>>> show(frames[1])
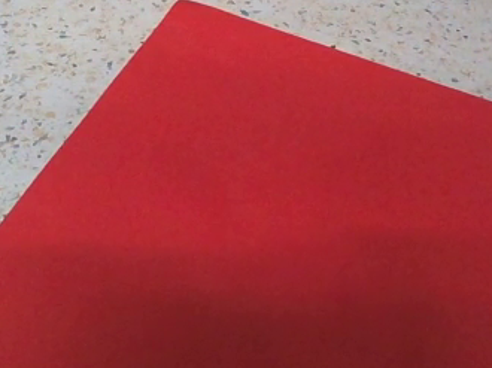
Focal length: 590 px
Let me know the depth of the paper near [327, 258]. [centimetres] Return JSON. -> {"value_cm": 19.6}
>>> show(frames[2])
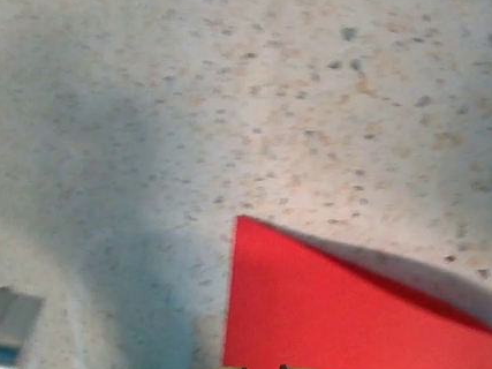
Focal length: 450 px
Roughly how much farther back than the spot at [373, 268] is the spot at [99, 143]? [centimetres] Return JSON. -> {"value_cm": 10.5}
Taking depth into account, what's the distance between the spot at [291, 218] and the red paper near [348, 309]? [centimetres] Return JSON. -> {"value_cm": 3.5}
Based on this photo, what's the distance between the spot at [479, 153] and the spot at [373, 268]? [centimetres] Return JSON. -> {"value_cm": 4.3}
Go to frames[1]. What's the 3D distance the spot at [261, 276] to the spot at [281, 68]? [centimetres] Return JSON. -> {"value_cm": 9.9}
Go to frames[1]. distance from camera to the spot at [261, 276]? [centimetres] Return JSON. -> {"value_cm": 19.0}
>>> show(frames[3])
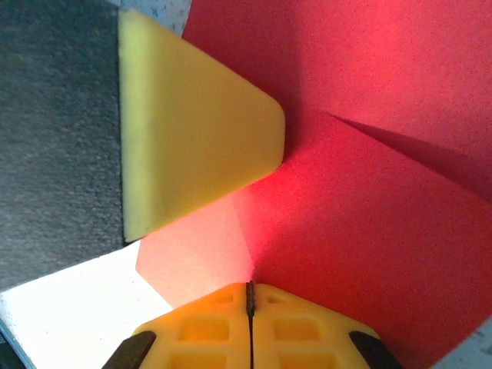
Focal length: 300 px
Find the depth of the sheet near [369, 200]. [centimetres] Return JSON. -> {"value_cm": 6.8}
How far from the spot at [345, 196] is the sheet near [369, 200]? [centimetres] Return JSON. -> {"value_cm": 0.6}
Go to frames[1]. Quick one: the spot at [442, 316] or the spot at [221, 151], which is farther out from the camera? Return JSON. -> {"value": "spot at [221, 151]"}
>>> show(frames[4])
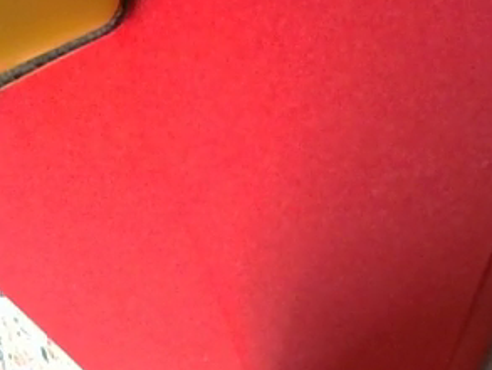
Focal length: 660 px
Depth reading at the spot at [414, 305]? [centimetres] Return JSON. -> {"value_cm": 6.7}
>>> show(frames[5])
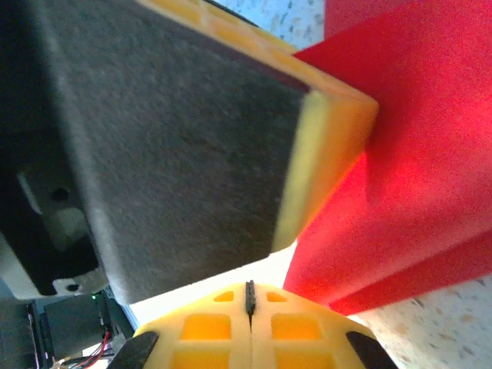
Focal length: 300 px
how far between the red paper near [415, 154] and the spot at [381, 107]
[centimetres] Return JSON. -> {"value_cm": 1.4}
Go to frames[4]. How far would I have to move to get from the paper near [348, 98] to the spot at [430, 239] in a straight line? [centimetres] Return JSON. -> {"value_cm": 1.7}
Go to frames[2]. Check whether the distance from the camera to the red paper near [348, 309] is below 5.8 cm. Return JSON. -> {"value": false}
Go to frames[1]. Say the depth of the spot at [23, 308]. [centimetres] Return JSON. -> {"value_cm": 17.6}
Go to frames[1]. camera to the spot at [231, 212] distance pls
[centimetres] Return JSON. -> {"value_cm": 20.3}
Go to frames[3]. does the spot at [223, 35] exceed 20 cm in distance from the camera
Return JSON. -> {"value": false}
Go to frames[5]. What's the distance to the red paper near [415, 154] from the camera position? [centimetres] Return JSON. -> {"value_cm": 7.0}
